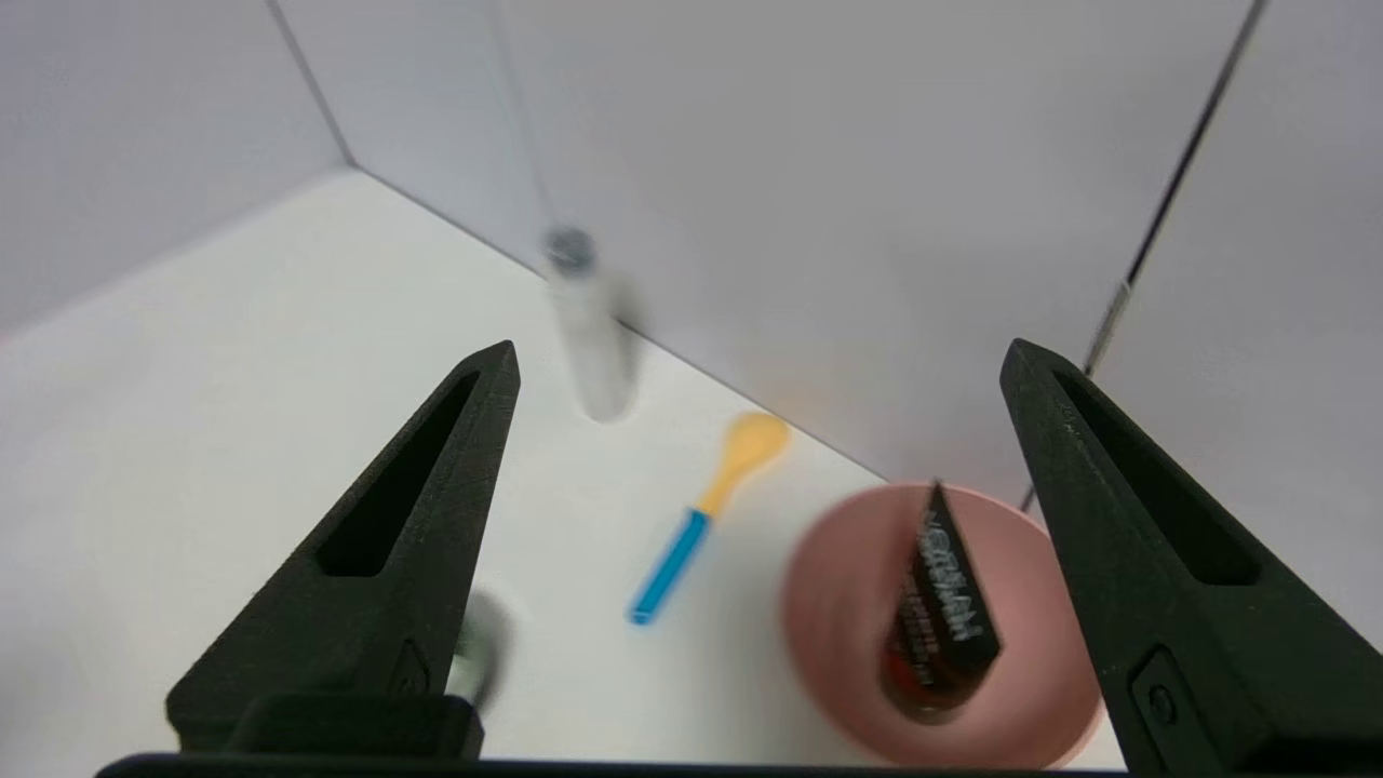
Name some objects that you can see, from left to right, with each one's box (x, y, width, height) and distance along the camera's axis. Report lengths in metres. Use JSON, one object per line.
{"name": "clear bottle", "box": [545, 227, 87, 194], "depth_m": 0.471}
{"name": "yellow and blue spoon", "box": [628, 413, 162, 212], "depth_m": 0.508}
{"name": "pink plate", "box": [782, 484, 320, 285], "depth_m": 0.337}
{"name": "black snack package", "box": [883, 482, 119, 240], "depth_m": 0.296}

